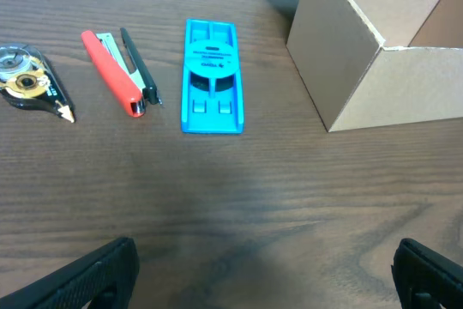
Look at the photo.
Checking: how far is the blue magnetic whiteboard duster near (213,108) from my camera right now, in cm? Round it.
25 cm.
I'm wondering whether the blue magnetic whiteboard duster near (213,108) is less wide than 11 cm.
Yes.
